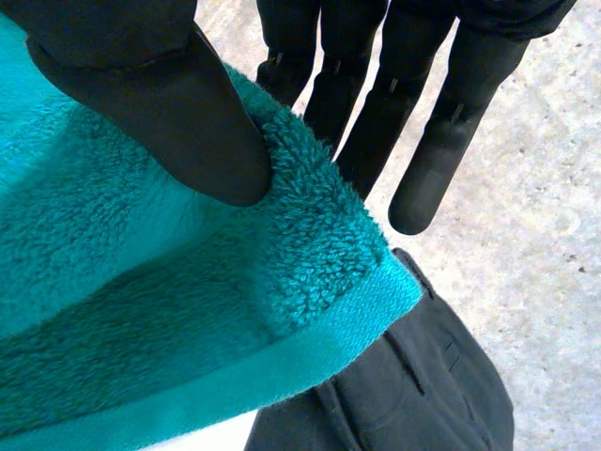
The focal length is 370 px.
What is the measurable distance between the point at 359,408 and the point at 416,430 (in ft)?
0.112

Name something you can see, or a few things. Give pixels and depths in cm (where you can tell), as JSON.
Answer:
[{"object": "towel", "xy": [310, 283]}, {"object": "dark garment", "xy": [404, 396], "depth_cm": 18.9}]

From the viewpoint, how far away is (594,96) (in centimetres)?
46.1

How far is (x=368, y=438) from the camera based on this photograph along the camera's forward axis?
0.177 meters

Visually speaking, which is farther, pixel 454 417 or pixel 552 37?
pixel 552 37

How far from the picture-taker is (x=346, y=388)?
178mm

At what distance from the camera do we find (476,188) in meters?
0.531

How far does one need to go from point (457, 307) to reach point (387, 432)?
1.517 ft

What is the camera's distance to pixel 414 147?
21.18 inches

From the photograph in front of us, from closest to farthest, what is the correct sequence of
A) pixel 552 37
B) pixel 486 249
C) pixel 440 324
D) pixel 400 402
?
pixel 400 402 < pixel 440 324 < pixel 552 37 < pixel 486 249

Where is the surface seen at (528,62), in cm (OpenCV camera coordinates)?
(29.7, -20.6, 47.1)

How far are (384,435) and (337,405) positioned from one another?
2.6 cm

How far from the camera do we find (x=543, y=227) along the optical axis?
51.8 cm

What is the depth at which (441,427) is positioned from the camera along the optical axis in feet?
0.633

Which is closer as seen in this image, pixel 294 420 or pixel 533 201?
pixel 294 420

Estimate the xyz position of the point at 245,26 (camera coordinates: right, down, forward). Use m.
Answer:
(-0.079, -0.301, 0.566)

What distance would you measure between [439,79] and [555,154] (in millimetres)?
185

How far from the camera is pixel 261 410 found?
0.695 ft
